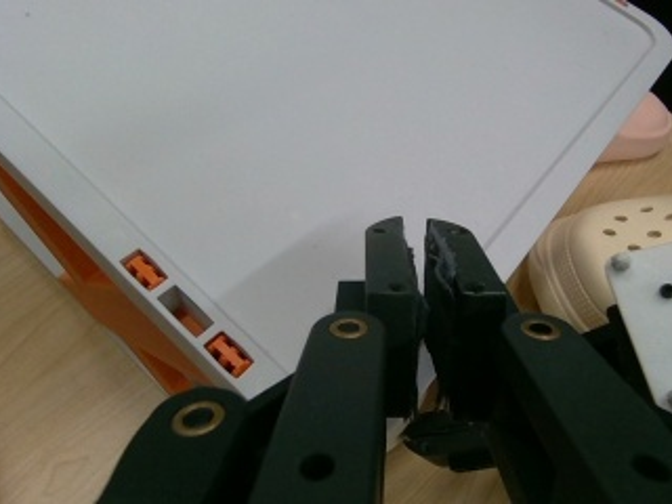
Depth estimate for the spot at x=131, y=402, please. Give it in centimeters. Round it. ~25 cm
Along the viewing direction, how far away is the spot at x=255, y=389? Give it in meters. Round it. ~0.09 m
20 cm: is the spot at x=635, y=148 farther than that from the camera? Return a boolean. true
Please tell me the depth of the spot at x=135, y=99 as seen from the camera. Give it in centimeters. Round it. ~13 cm
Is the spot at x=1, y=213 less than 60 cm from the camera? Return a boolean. true
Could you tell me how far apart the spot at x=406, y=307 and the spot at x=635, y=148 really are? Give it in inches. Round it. ~17 in
